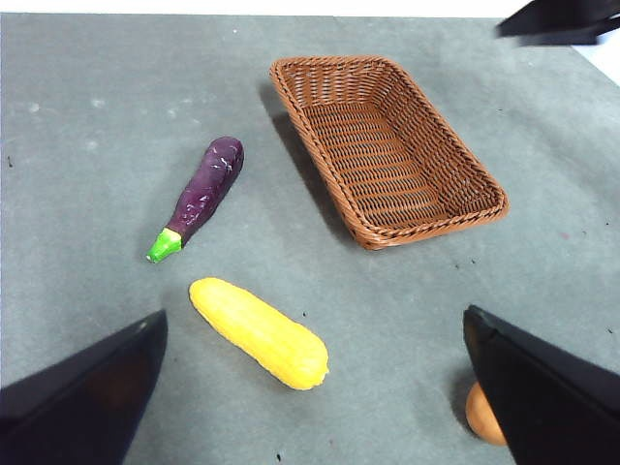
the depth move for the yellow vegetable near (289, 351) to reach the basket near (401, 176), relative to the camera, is farther
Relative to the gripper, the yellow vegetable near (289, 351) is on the left.
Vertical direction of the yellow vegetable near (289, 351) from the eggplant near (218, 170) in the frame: down
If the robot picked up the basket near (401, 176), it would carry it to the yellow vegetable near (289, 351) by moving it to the left in the frame.
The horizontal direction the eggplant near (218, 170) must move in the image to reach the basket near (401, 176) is right.
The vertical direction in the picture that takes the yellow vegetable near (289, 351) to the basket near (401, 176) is up.
